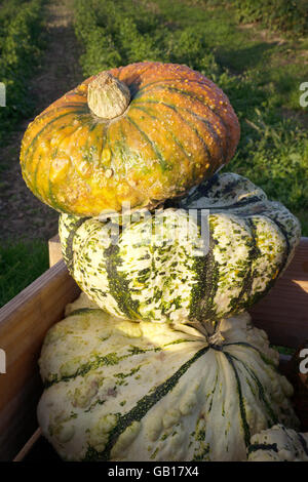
* **the pumpkin stem @ <108, 95> width (real):** 4.4 cm
* **depth to the warty pale green squash @ <157, 389>:** 68.5 cm
* **the orange warty pumpkin @ <129, 139> major axis length:** 22.4 cm
* **the warty pale green squash @ <157, 389> span:** 25.7 cm
* **d(the warty pale green squash @ <157, 389>, the pumpkin stem @ <108, 95>):** 30.4 cm
* **lens-to-pumpkin stem @ <108, 95> distance:** 68.4 cm
